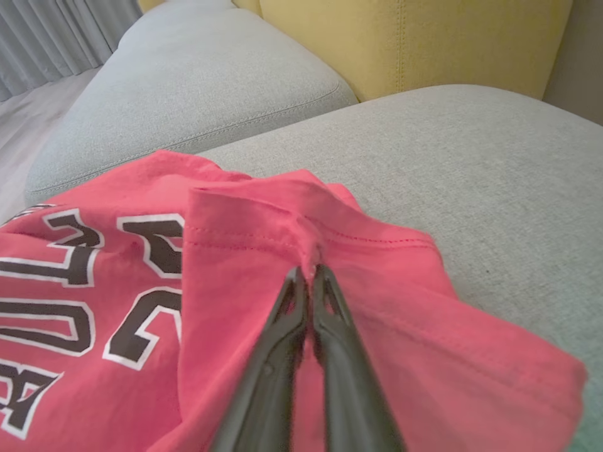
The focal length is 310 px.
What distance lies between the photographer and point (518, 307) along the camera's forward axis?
13.6 centimetres

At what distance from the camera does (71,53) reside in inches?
111.36

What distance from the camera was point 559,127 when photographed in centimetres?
25.6

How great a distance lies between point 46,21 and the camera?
8.718ft

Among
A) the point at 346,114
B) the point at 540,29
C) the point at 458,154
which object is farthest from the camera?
the point at 540,29

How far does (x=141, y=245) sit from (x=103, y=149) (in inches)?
16.45

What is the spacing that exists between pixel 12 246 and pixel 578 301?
254mm

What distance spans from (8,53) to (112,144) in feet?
11.403

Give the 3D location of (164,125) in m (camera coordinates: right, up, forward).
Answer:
(-0.205, 0.150, 0.480)

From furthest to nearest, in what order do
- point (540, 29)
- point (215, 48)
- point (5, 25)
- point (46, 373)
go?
point (5, 25), point (215, 48), point (540, 29), point (46, 373)

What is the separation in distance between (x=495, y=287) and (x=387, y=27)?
0.423 m

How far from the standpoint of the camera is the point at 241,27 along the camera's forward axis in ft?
2.883

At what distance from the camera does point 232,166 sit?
28.5 cm

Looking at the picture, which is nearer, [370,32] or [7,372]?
[7,372]

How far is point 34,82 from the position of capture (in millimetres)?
2882

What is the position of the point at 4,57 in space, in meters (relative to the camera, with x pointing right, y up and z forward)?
(-2.597, 1.478, 2.717)

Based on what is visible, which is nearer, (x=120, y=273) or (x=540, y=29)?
(x=120, y=273)

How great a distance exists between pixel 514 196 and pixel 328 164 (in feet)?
0.432

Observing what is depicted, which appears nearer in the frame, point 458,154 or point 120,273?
point 120,273

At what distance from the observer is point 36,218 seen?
137 millimetres

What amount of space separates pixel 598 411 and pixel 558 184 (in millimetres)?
143

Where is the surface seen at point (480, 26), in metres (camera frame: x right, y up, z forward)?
(0.244, 0.272, 0.431)

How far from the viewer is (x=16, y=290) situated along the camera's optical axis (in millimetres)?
129
